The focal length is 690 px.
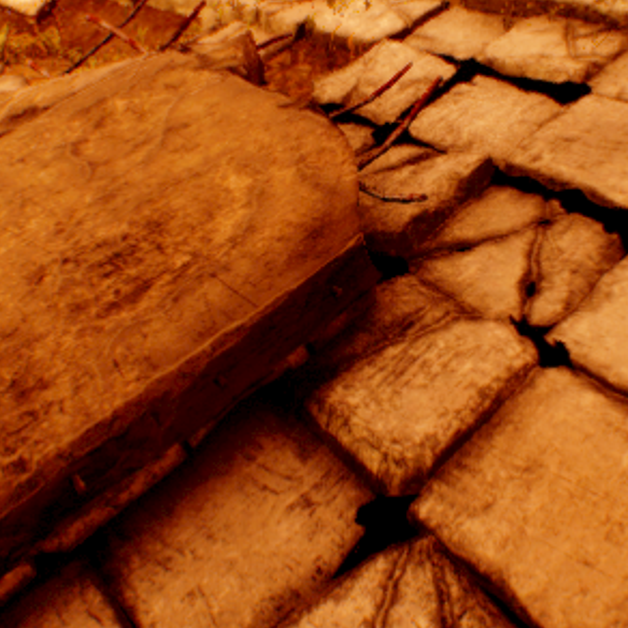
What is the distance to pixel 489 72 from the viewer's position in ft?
13.6

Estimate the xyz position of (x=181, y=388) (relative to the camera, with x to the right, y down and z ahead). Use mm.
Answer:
(-431, 235, 2421)

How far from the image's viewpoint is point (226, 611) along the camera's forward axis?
2.33m

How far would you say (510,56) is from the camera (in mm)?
4109

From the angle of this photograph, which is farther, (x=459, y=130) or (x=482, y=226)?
(x=459, y=130)

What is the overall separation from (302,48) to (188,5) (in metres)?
3.95

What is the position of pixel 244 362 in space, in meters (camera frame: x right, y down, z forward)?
(-0.24, 0.16, 2.53)

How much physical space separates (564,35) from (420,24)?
124 centimetres

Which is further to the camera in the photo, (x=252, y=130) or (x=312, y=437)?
(x=252, y=130)

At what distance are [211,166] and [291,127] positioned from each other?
42 cm

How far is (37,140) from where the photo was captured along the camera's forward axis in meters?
3.90

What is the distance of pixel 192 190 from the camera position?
3.16 meters

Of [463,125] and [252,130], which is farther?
[463,125]

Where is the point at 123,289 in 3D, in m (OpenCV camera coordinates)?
(-0.74, -0.12, 2.85)

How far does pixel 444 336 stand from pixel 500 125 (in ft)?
5.41

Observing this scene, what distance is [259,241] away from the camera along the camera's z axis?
8.96 ft

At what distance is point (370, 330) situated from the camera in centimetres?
284

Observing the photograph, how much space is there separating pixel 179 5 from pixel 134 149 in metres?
6.15

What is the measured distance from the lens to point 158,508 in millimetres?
2669

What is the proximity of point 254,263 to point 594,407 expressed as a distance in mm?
1350

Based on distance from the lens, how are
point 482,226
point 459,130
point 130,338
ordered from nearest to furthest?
point 130,338 < point 482,226 < point 459,130

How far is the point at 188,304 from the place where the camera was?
8.52ft

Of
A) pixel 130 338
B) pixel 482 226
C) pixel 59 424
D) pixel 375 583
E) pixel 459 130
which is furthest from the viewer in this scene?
pixel 459 130
